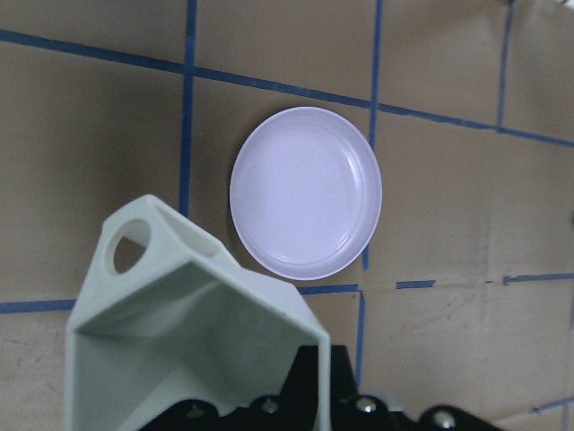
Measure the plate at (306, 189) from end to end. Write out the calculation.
Actual span ≈ 19.7 cm
Edges: (306, 107), (306, 279)
Span in pixels = 279 − 107 = 172 px
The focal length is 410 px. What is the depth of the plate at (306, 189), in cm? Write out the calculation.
Depth = focal length × actual span / span in pixels = 410 × 19.7 / 172 = 47.0 cm
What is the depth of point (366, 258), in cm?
54.9
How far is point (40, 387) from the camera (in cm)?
38.9
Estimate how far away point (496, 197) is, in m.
0.66
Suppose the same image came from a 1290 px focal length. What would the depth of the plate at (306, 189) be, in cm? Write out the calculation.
Depth = focal length × actual span / span in pixels = 1290 × 19.7 / 172 = 147.8 cm
